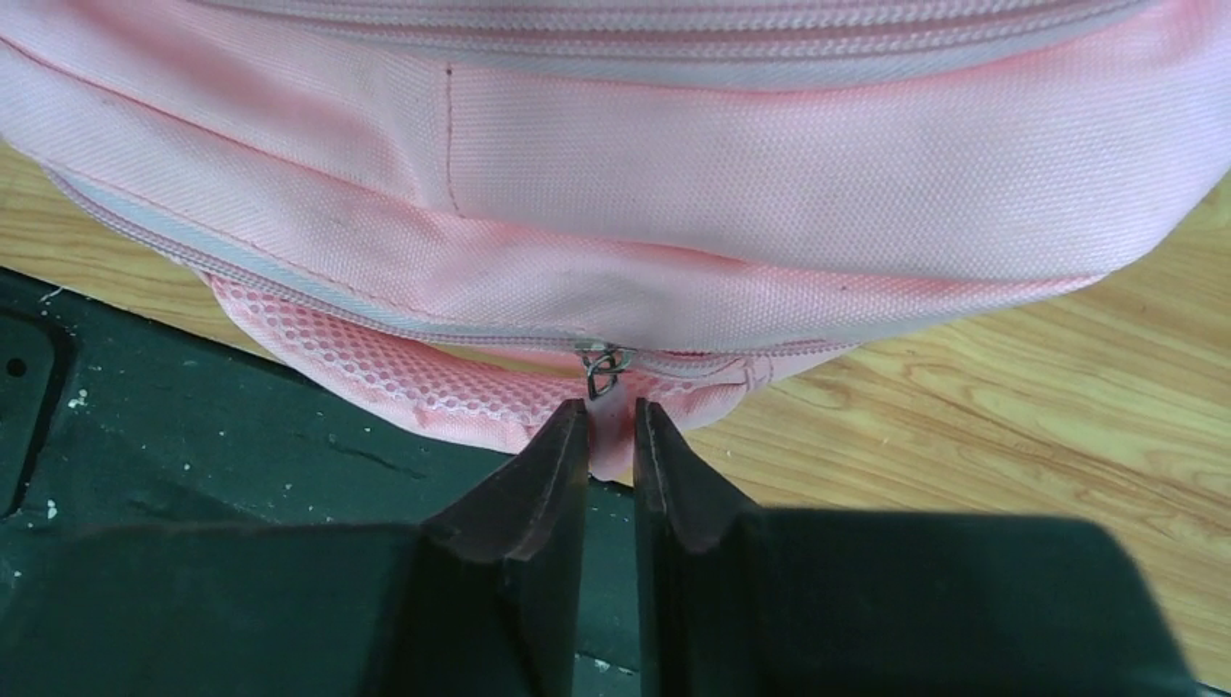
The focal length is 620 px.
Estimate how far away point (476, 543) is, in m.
0.071
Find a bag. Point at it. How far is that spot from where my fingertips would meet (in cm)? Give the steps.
Where the fingertips would meet: at (584, 420), depth ≈ 14.9 cm
Bag: at (726, 160), depth ≈ 8.9 cm
Forward = object depth - fingertip depth = 8.9 - 14.9 = -6.0 cm
Right of the fingertips ≈ 2.3 cm
Down from the fingertips ≈ -4.5 cm
Distance = √(forward² + right² + down²) = √((-6.0)² + 2.3² + (-4.5)²) = 7.8 cm
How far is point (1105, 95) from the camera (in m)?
0.081
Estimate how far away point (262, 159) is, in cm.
11.2
